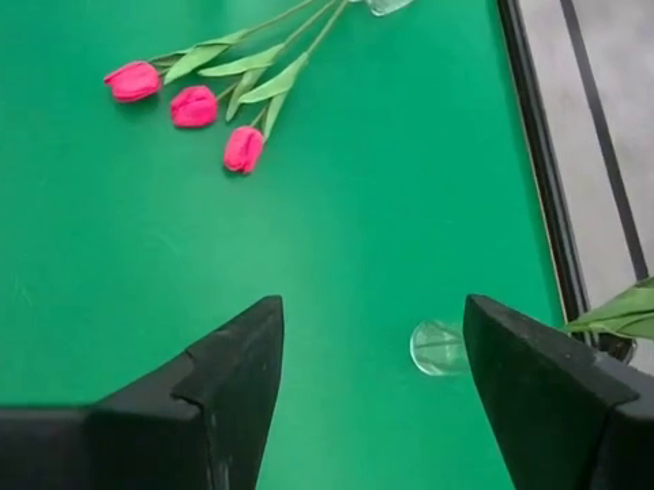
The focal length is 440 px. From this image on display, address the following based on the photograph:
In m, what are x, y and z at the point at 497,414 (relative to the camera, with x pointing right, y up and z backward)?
(0.036, -0.035, -0.092)

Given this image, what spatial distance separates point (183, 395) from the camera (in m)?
0.060

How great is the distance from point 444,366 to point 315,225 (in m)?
0.198

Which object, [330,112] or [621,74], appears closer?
[330,112]

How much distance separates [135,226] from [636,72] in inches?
92.57

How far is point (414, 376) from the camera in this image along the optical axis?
44.8 centimetres

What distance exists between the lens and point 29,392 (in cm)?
35.6

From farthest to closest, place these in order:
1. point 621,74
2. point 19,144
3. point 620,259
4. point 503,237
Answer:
point 621,74 > point 620,259 > point 503,237 > point 19,144

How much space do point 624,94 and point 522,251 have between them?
1.875m

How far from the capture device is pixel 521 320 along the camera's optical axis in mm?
86

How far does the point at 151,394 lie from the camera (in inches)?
2.39

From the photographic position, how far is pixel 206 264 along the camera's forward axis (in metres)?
0.417

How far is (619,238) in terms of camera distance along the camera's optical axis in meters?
1.674

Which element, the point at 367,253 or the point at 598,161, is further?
the point at 598,161

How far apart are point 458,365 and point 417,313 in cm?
6.5

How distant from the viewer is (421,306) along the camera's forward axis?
0.468 metres

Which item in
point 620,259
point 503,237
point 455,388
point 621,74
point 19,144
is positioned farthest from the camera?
point 621,74

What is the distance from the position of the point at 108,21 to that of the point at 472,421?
0.561 metres

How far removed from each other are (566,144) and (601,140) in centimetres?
19.6

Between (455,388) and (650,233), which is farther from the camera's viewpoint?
(650,233)

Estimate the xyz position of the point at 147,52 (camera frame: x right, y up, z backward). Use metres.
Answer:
(-0.186, 0.201, -0.455)

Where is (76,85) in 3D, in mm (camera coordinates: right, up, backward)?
(-244, 156, -427)

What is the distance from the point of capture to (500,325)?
0.288ft
